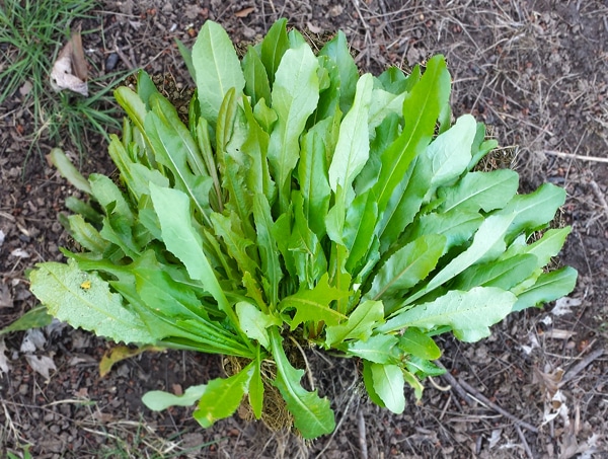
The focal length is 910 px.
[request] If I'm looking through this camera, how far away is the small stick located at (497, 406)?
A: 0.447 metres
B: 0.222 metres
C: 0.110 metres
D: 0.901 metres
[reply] D
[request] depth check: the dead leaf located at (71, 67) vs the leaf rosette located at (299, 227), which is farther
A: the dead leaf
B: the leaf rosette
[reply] A
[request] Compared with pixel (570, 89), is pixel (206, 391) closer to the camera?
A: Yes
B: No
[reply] A
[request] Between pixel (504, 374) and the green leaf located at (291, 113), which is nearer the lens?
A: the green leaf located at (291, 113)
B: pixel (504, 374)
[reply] A
